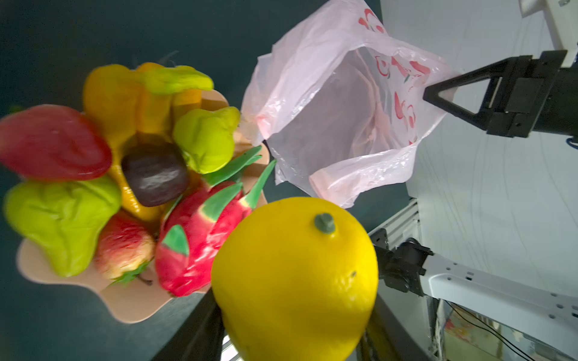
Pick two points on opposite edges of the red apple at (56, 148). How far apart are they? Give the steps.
Physical size: about 5.8 cm
Opposite edges: (56, 105), (56, 181)
Size in the image = 181 - 105 = 76 px
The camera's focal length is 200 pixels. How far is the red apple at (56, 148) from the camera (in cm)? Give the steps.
Depth = focal length * physical size / size in the image = 200 * 5.8 / 76 = 15.3 cm
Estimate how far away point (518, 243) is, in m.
0.511
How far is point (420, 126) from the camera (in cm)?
25.5
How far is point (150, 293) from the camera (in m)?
0.226
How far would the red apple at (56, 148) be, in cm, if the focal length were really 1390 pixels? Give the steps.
Depth = focal length * physical size / size in the image = 1390 * 5.8 / 76 = 106.1 cm
